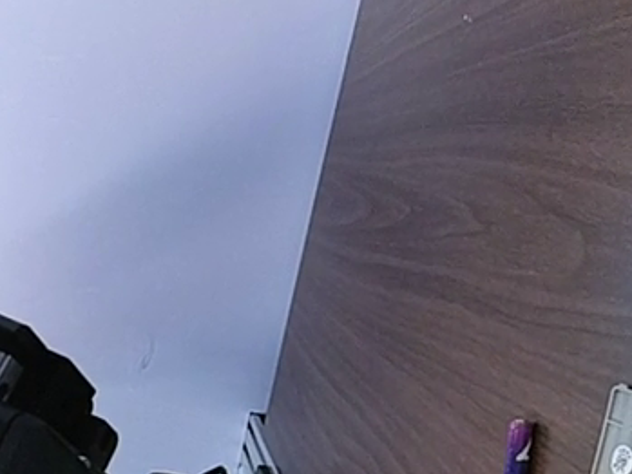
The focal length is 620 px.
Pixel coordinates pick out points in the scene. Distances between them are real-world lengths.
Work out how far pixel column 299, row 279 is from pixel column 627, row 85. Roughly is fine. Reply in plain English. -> 46 cm
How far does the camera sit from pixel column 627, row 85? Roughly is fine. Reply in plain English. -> About 23 cm.
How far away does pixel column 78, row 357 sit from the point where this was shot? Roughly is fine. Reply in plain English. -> Its depth is about 66 cm.
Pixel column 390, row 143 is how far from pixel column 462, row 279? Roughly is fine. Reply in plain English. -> It's about 18 cm.
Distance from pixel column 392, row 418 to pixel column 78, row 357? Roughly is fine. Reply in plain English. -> ~44 cm
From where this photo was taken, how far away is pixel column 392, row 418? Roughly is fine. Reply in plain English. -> Estimated at 37 cm.
